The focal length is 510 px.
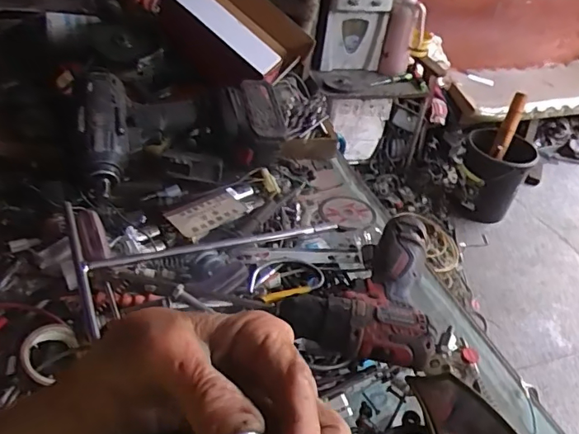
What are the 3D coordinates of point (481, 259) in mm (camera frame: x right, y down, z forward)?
(886, 196, 2357)

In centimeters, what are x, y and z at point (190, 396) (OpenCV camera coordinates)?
(-3.7, 6.8, 19.2)

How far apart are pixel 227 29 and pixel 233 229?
33.7 centimetres

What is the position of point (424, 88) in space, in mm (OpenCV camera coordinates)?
(596, -567, 2253)

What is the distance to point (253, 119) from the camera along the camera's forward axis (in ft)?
2.205

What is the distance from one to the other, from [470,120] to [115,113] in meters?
2.234

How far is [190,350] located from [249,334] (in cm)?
2.9

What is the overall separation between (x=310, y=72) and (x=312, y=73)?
11mm

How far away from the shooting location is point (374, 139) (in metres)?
2.312

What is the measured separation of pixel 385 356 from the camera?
46.9 cm

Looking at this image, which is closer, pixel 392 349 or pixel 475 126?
pixel 392 349

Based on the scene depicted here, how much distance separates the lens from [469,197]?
2.410 meters

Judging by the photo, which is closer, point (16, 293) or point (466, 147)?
point (16, 293)

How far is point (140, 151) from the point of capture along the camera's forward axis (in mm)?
656

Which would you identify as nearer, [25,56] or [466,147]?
[25,56]

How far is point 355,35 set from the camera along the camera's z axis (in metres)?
2.223

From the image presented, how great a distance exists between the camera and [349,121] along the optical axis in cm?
219.6

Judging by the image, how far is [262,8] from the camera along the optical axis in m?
0.891

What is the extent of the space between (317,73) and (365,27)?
289 millimetres

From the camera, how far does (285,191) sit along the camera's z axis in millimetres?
714

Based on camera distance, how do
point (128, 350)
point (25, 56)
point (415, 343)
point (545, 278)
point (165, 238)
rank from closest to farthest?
point (128, 350)
point (415, 343)
point (165, 238)
point (25, 56)
point (545, 278)

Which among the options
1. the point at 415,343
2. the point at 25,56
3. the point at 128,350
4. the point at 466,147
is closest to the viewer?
the point at 128,350

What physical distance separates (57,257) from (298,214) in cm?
29.5
